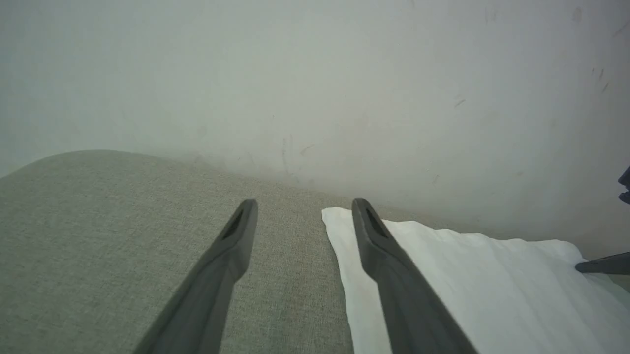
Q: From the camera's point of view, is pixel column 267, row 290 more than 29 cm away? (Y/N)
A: N.
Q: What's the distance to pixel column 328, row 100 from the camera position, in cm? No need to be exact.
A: Looks like 35 cm.
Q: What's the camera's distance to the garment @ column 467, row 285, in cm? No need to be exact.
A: Approximately 18 cm.
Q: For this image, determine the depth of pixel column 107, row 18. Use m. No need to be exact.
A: About 0.32 m from the camera.
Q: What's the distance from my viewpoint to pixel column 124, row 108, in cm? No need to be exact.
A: Somewhere near 39 cm.
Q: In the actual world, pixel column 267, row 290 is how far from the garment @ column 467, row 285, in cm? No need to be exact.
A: Best guess: 15 cm.
